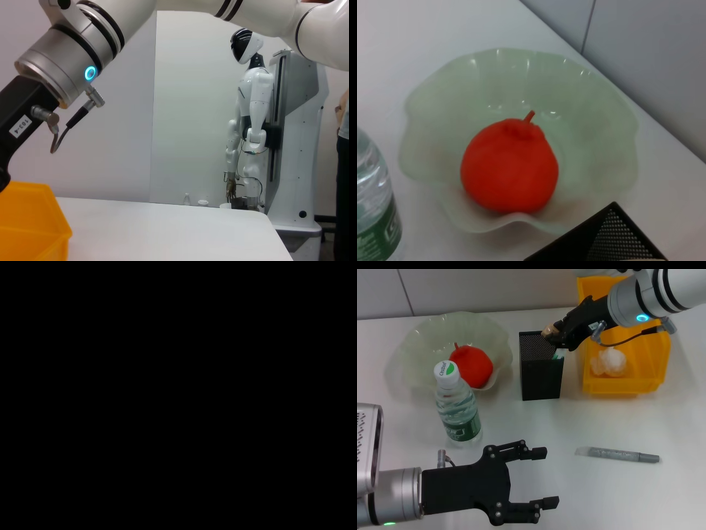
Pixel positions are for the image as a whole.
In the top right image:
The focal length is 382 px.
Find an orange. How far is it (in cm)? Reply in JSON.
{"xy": [510, 165], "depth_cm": 30.7}
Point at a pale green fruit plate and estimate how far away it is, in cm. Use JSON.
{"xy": [598, 116], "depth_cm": 39.3}
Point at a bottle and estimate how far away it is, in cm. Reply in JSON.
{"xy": [366, 211], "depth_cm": 22.6}
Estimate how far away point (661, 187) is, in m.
0.390
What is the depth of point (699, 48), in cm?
38.3
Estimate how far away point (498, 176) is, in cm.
30.4
